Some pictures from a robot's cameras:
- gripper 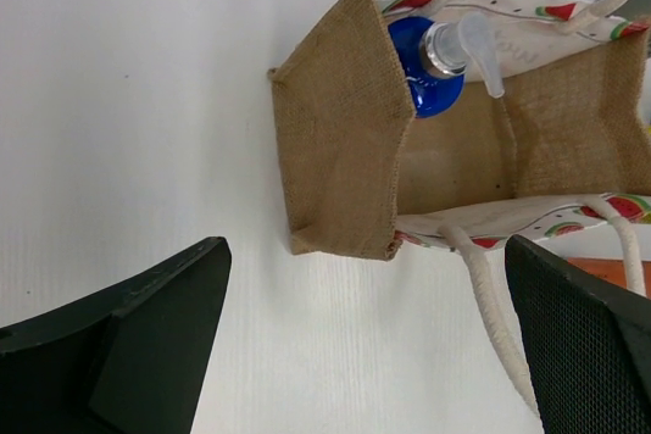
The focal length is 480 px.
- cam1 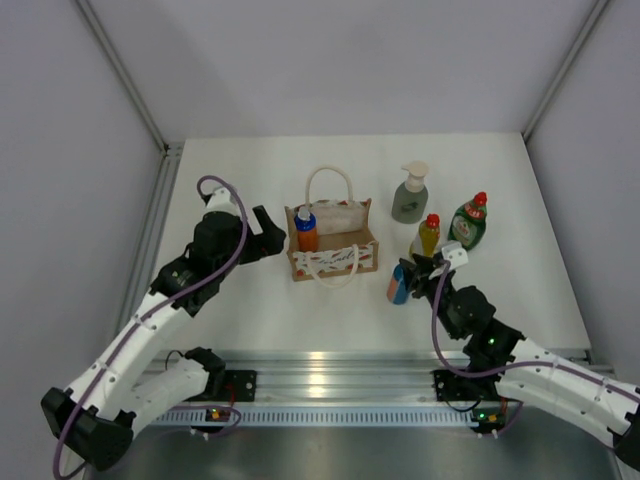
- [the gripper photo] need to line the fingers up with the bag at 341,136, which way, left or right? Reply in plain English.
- Relative to the end effector, the bag at 341,136 falls on the left.
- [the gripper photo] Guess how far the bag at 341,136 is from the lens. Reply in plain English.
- The bag at 341,136 has a depth from the camera of 0.297 meters.
